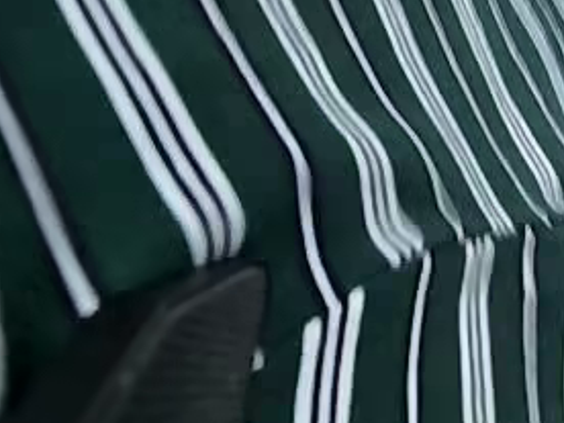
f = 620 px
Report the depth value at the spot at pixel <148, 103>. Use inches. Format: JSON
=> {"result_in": 4.4}
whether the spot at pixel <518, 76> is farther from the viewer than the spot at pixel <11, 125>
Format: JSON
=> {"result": true}
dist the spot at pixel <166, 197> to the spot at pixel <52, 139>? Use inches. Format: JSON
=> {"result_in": 0.7}
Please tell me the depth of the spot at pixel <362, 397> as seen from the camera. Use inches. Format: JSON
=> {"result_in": 4.2}
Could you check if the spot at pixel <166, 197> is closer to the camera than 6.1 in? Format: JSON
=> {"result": true}
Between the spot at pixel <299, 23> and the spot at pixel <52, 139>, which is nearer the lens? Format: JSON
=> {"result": "spot at pixel <52, 139>"}
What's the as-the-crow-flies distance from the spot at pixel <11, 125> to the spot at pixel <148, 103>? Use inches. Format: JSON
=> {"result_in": 0.8}
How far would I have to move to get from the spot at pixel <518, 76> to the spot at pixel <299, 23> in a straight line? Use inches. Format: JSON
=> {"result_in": 4.1}
